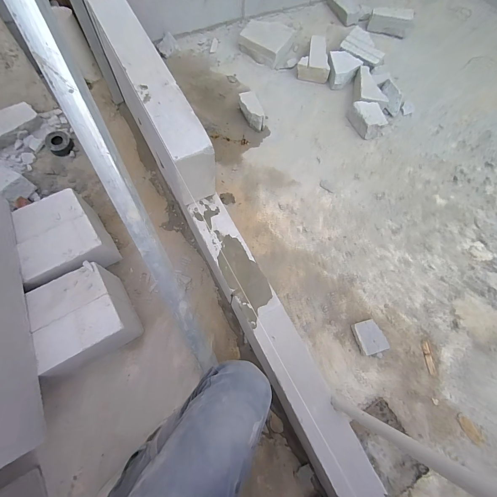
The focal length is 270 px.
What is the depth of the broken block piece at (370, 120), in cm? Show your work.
Edges: (355, 101), (377, 137)
True size ≈ 17.7 cm
Size in pixels = √((377 − 355)² + (137 − 101)²) = 42 px
Distance from the camera = focal length × true size ÷ size in pixels = 270 × 17.7 ÷ 42 = 113.8 cm
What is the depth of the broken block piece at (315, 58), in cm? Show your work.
Edges: (314, 35), (314, 82)
True size ≈ 21.5 cm
Size in pixels = 82 − 35 = 47 px
Distance from the camera = focal length × true size ÷ size in pixels = 270 × 21.5 ÷ 47 = 123.5 cm
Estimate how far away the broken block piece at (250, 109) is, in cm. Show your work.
Edges: (242, 92), (261, 131)
True size ≈ 17.8 cm
Size in pixels = √((261 − 242)² + (131 − 92)²) = 43 px
Distance from the camera = focal length × true size ÷ size in pixels = 270 × 17.8 ÷ 43 = 111.8 cm
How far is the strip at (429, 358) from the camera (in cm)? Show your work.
Edges: (424, 340), (434, 376)
True size ≈ 12.1 cm
Size in pixels = √((434 − 424)² + (376 − 340)²) = 37 px
Distance from the camera = focal length × true size ÷ size in pixels = 270 × 12.1 ÷ 37 = 88.3 cm
